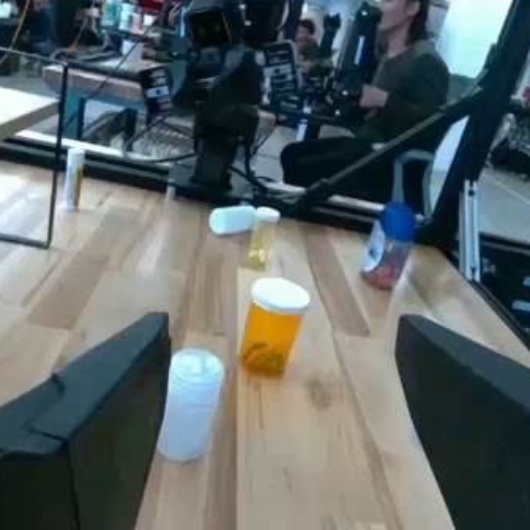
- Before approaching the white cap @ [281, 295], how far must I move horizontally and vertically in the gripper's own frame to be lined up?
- It's 0.014 m to the right and 0.108 m down in the gripper's frame.
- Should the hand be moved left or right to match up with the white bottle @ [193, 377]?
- Easy: left.
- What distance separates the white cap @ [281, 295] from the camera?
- Somewhere near 0.386 m.
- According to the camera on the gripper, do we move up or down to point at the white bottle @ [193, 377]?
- The answer is down.
